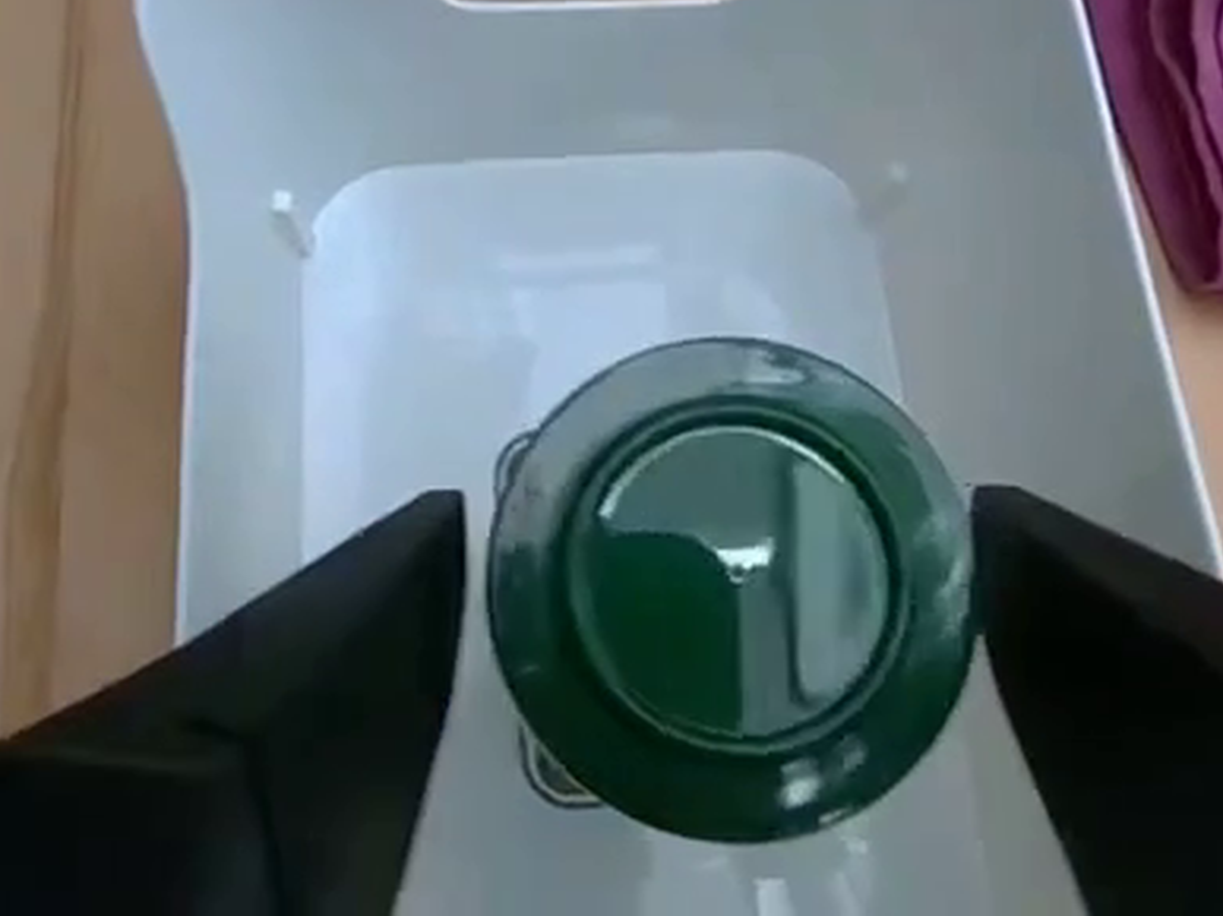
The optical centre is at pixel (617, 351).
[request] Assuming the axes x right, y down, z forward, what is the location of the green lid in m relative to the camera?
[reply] (0.010, 0.018, 0.089)
